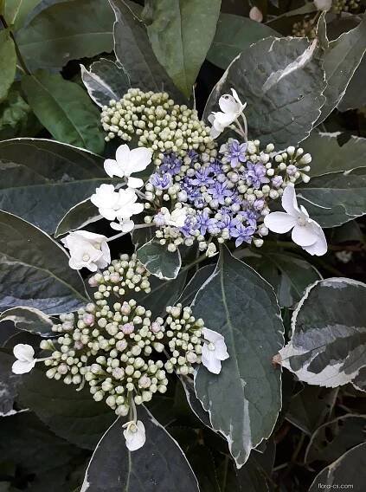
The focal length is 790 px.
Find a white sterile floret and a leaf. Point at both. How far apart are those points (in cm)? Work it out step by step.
White sterile floret: at (298, 224), depth ≈ 38.9 cm
Leaf: at (247, 354), depth ≈ 39.6 cm
Offset across the image ≈ 6.9 cm
Depth offset = 39.6 − 38.9 = 0.7 cm
Distance = √(offset across the image² + depth offset²) = √(6.9² + 0.7²) = 6.9 cm
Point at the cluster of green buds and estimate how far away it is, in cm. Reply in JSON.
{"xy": [122, 346], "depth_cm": 37.7}
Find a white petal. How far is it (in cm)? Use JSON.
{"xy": [279, 222], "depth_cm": 38.9}
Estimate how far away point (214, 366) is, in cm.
38.8
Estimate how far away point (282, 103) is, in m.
0.414
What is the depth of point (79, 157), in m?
0.433
